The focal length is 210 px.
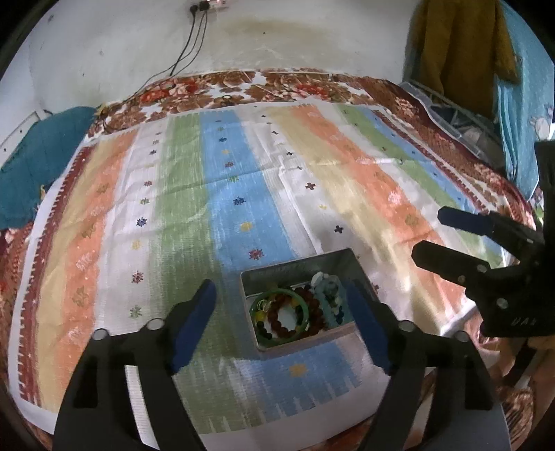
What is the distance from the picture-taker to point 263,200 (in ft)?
1.255

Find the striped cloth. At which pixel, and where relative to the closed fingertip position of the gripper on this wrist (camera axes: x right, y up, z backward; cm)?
(242, 194), offset (-7.2, 10.0, -25.9)

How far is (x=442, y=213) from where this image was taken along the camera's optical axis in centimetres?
16.1

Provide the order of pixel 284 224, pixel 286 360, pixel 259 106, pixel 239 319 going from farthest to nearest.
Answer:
1. pixel 259 106
2. pixel 284 224
3. pixel 239 319
4. pixel 286 360

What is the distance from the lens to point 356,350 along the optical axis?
0.224m

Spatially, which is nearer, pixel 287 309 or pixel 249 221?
pixel 287 309

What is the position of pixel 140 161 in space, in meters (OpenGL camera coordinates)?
(-0.353, 0.169, -0.431)

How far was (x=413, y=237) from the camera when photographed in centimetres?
36.0

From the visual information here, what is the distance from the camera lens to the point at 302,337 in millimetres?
236

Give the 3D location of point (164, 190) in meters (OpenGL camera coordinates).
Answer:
(-0.237, 0.077, -0.381)

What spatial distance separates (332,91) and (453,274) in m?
0.966

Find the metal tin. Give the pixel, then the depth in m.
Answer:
(301, 267), 0.255 m

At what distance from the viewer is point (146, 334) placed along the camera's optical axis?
6.5 centimetres

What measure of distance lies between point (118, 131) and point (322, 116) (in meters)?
0.739

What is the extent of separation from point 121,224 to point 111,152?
341 millimetres

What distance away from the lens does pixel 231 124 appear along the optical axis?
559mm

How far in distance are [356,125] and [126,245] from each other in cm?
75.1

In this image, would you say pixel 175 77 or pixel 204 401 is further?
pixel 175 77

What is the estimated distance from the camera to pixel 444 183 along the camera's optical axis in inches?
19.87
